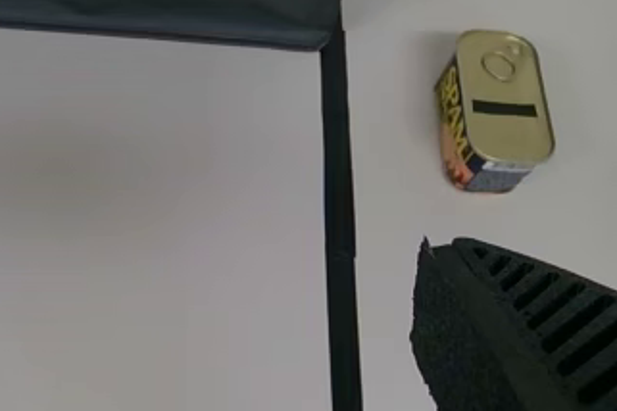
Q1. What is the length of the small tin at its widest or tallest, whichever is longer? A rough figure will do.
A1. ~11cm

Q2. Confirm or deny: the small tin is wider than 2.8cm. Answer yes or no.
A2. Yes

Q3. distance from camera to the small tin? A rough figure will do.
A3. ~46cm

